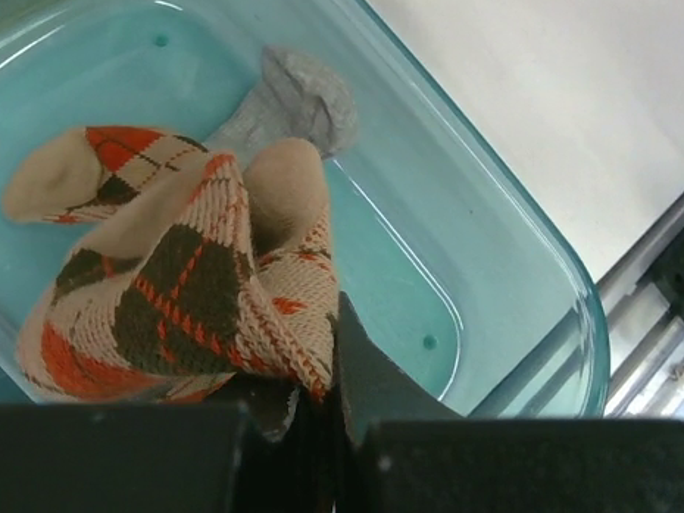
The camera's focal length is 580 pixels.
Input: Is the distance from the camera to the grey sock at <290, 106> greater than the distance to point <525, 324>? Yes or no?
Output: No
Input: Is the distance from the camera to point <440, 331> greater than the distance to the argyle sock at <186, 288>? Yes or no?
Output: Yes
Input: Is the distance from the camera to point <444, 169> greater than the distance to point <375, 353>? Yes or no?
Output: Yes
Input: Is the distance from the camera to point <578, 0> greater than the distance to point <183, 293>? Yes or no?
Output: Yes
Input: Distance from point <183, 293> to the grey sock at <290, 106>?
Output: 224 mm
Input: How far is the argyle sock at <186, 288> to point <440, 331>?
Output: 262 mm
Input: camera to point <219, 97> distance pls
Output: 329 mm
